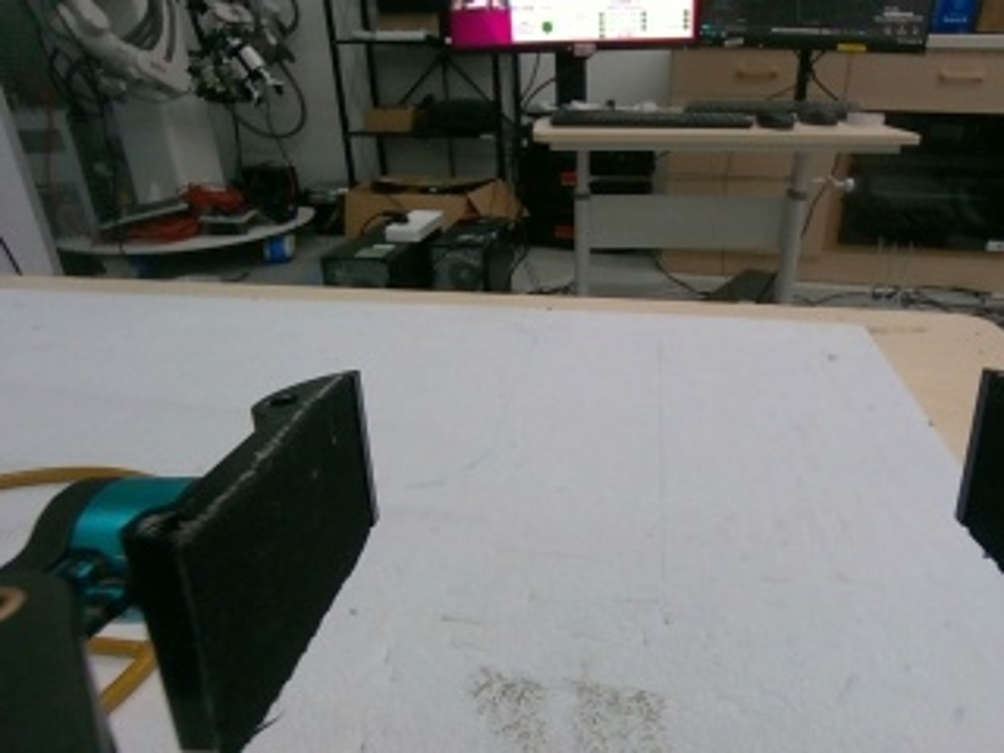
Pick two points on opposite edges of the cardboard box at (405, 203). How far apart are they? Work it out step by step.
True span ≈ 65.1 cm
Endpoints: (347, 209), (513, 193)
Span in pixels = sqrt((513 - 347)^2 + (209 - 193)^2) = 167 px
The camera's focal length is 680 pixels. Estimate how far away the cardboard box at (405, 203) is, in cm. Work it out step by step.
Depth = focal length * true span / span in pixels = 680 * 65.1 / 167 = 265.1 cm
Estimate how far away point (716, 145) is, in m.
1.350
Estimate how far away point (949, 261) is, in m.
2.427
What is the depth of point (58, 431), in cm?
29.5
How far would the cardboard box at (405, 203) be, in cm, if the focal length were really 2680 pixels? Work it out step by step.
Depth = focal length * true span / span in pixels = 2680 * 65.1 / 167 = 1044.7 cm
